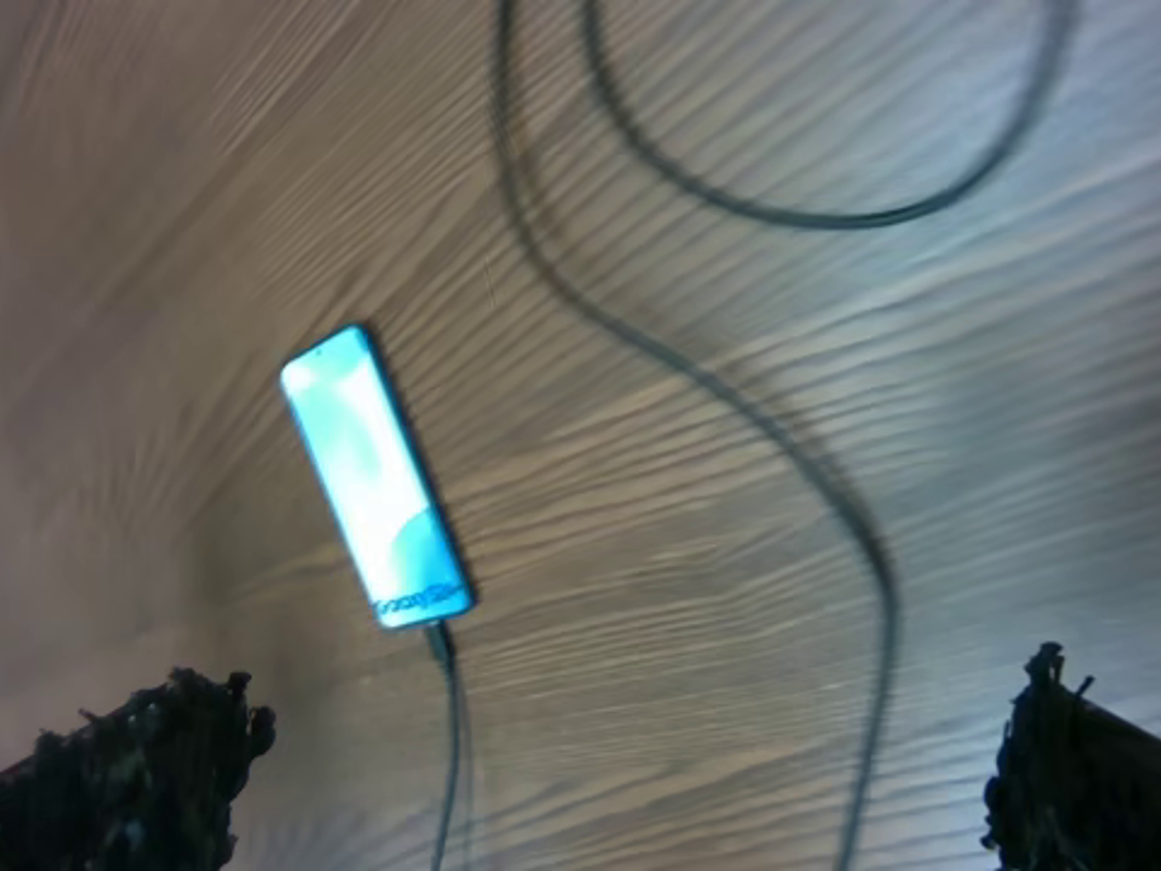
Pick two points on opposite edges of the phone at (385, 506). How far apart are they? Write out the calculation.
Real size ≈ 15.7 cm
Endpoints: (320, 342), (432, 621)
Size in pixels = √((432 − 320)² + (621 − 342)²) = 301 px
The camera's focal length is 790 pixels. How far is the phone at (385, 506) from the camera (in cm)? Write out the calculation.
Distance from the camera = focal length × real size ÷ size in pixels = 790 × 15.7 ÷ 301 = 41.2 cm
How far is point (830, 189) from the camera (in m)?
0.275
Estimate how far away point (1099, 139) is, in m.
0.234
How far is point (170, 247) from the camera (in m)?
0.468
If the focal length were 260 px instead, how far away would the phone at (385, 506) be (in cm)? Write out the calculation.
Distance from the camera = focal length × real size ÷ size in pixels = 260 × 15.7 ÷ 301 = 13.6 cm
